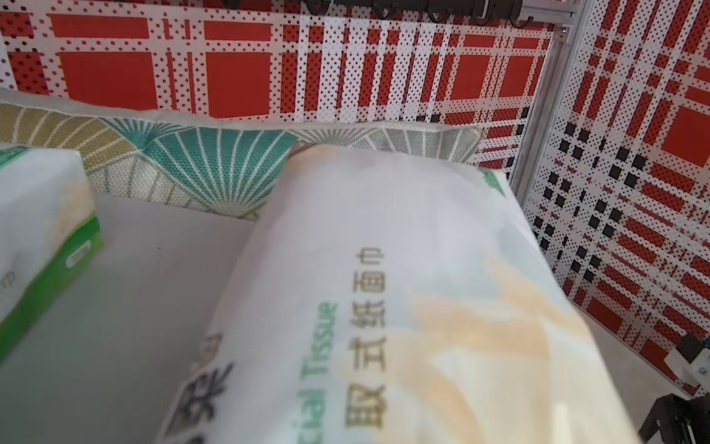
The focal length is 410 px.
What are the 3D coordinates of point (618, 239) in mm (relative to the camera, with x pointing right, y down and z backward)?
(487, 31, -694)

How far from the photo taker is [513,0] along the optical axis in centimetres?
54.6

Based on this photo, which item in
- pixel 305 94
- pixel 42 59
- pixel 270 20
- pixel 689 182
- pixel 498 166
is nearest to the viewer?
pixel 42 59

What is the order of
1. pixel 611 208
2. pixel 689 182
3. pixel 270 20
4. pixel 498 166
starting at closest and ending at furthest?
pixel 270 20 < pixel 689 182 < pixel 611 208 < pixel 498 166

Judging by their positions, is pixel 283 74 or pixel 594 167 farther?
pixel 594 167

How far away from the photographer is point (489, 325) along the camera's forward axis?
7.1cm

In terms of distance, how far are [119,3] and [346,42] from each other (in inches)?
9.09

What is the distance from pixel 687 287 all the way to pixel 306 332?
78.2 centimetres

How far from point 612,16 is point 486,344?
0.765 metres

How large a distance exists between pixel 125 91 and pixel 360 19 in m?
0.261

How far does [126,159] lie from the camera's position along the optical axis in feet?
0.920

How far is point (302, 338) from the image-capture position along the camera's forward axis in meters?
0.069

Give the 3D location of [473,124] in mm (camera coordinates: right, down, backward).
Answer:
(214, -164, -703)

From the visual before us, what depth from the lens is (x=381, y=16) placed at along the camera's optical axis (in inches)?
19.63

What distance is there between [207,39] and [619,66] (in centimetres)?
62.9

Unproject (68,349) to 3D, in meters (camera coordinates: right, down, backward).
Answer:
(-0.106, 0.044, -0.177)

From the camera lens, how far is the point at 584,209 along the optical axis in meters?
0.741

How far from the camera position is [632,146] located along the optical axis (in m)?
0.634

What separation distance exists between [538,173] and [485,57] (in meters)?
0.297

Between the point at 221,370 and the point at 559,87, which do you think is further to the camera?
the point at 559,87

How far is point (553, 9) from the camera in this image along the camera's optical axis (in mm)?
610

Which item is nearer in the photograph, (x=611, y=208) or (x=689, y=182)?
(x=689, y=182)

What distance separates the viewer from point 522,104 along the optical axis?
2.421 feet
